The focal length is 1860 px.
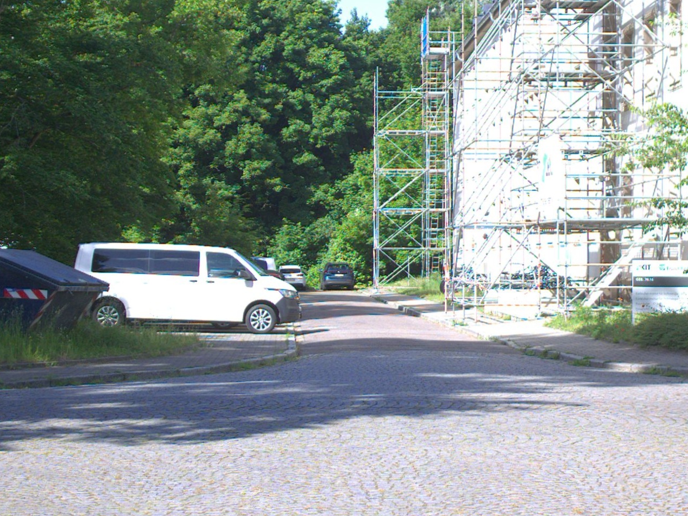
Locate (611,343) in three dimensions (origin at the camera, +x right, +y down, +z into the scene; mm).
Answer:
(5052, 1609, 35095)

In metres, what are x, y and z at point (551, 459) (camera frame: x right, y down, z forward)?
(1.62, 1.55, 14.44)

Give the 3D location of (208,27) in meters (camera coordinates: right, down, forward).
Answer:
(-5.19, -8.79, 71.68)

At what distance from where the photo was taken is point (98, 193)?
5614cm

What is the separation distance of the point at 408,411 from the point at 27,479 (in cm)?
636

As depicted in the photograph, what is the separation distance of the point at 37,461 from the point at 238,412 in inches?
172

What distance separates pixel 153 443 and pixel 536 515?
5.20 m

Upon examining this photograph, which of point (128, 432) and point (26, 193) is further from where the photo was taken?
point (26, 193)

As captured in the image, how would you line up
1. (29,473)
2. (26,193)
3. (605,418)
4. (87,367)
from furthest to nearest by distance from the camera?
(26,193) > (87,367) > (605,418) > (29,473)

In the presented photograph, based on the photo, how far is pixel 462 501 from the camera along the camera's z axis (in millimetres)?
12065

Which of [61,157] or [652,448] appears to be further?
[61,157]

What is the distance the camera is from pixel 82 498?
12072 mm

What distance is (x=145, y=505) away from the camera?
38.9 feet

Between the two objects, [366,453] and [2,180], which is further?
[2,180]

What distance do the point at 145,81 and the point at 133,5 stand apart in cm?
859

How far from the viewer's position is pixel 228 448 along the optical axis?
601 inches

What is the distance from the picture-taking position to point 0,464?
550 inches

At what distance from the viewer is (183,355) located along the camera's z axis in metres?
30.3

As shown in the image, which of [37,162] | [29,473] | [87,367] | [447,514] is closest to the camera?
[447,514]

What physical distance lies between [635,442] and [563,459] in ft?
5.76

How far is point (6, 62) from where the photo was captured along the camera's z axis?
62.8 meters

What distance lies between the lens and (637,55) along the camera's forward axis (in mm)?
50840

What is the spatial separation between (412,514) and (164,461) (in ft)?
11.3
